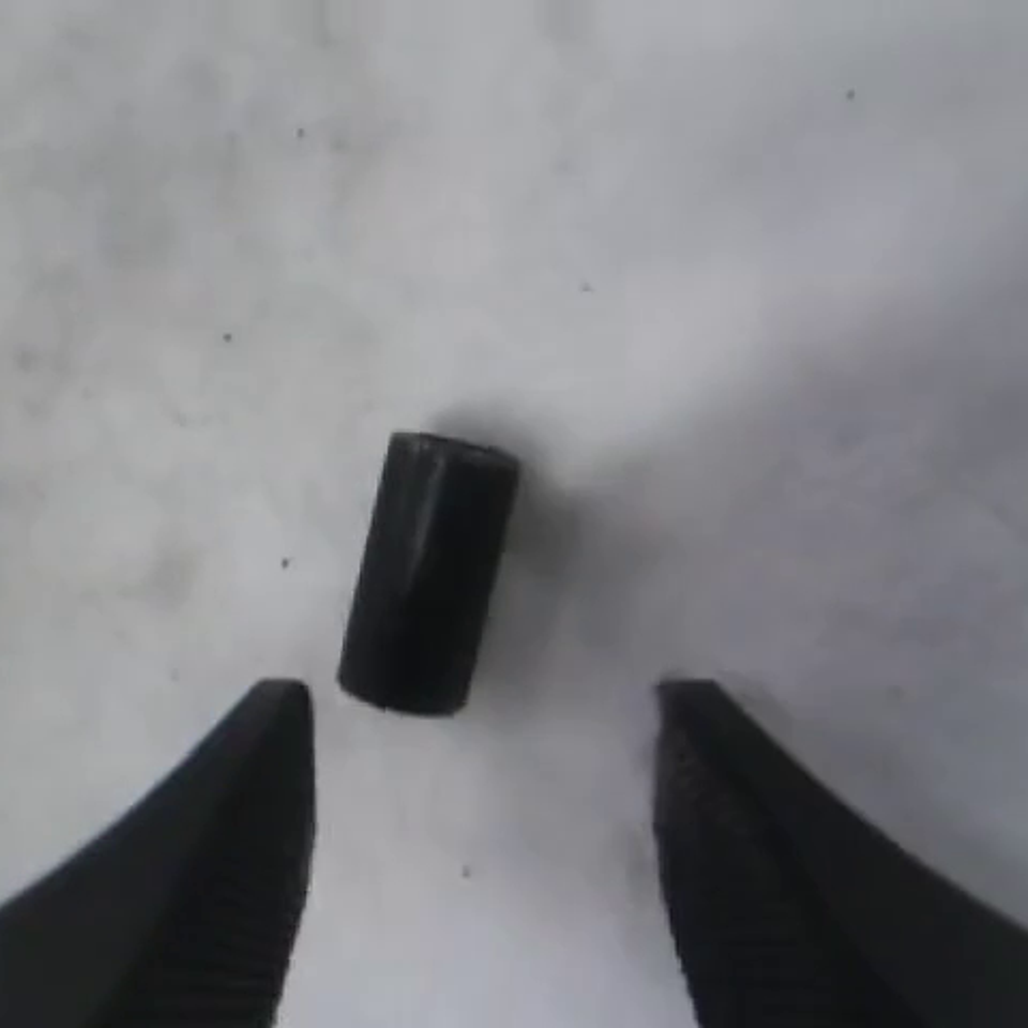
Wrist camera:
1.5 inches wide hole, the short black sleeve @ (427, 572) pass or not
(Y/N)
Y.
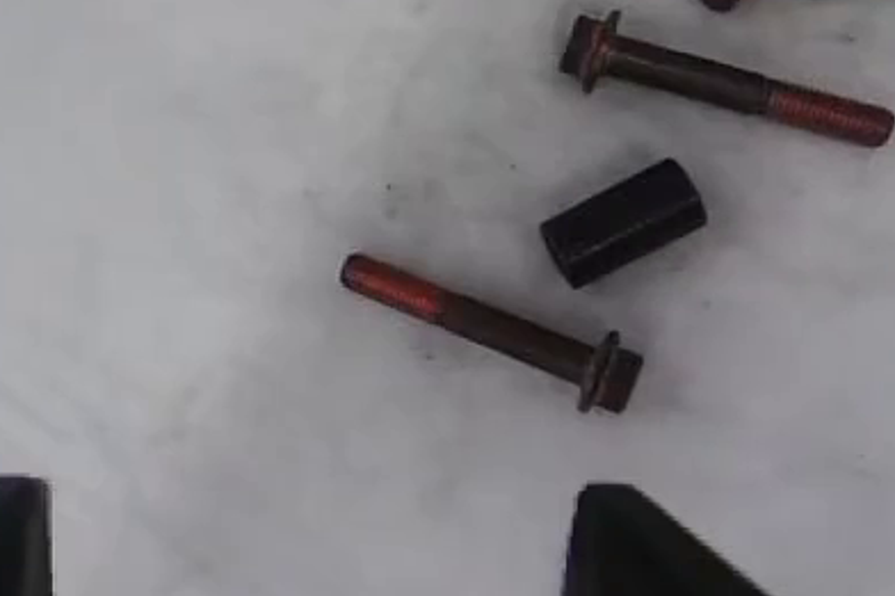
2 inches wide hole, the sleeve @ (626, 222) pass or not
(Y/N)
Y.
